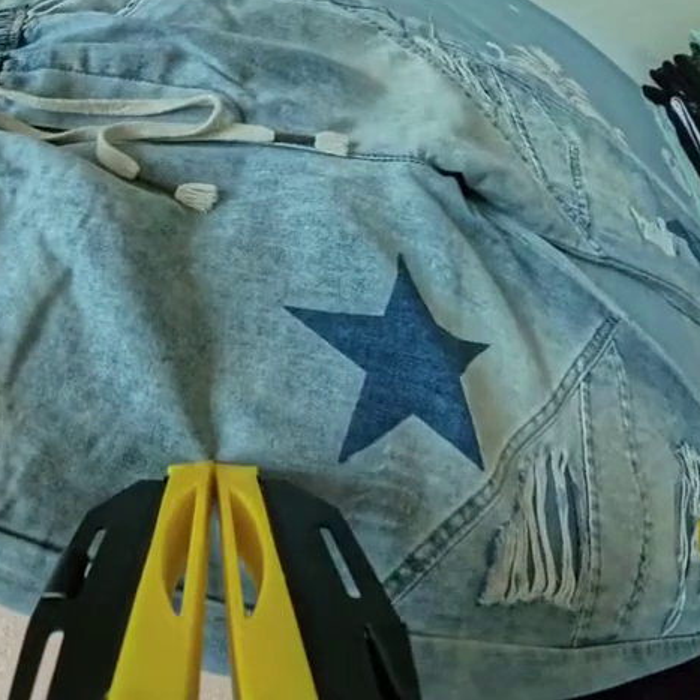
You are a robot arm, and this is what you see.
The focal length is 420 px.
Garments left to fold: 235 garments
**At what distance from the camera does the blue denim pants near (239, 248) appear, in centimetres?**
23.4

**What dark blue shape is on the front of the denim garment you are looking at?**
A five-pointed star

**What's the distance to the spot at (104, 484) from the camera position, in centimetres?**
15.3

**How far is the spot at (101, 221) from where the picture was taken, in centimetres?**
18.6

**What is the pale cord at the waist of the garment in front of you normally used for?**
Tightening the waistband

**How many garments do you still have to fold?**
You still have 235 garments to fold.

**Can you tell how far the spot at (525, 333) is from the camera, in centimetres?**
30.3

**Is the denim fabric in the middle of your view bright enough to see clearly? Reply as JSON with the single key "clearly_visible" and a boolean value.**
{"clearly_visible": true}

